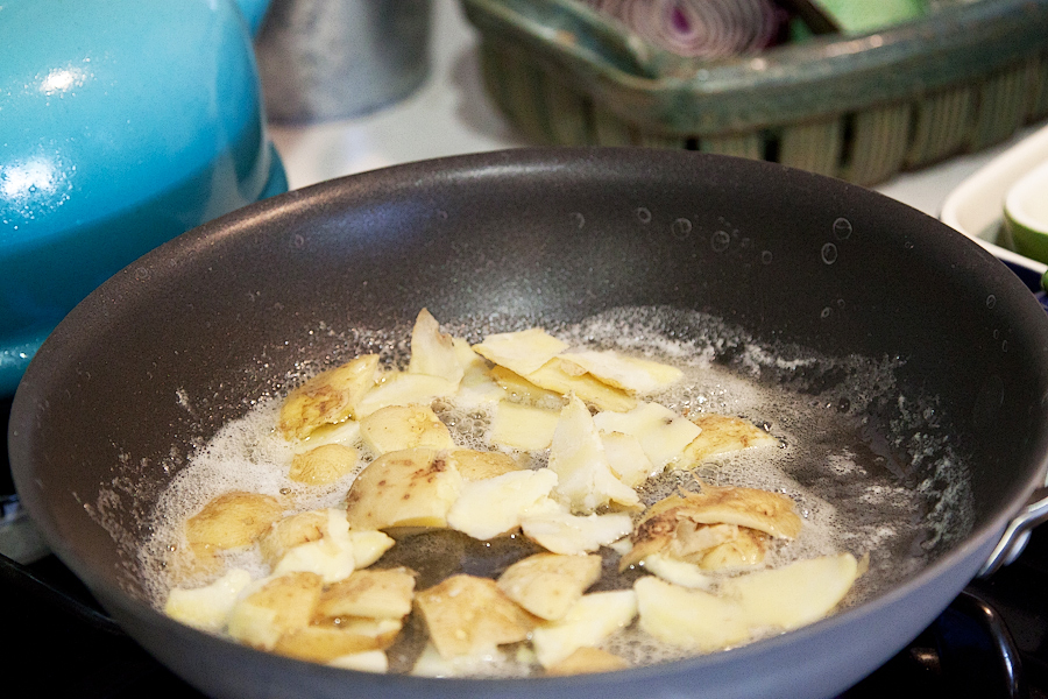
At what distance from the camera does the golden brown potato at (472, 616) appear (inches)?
17 inches.

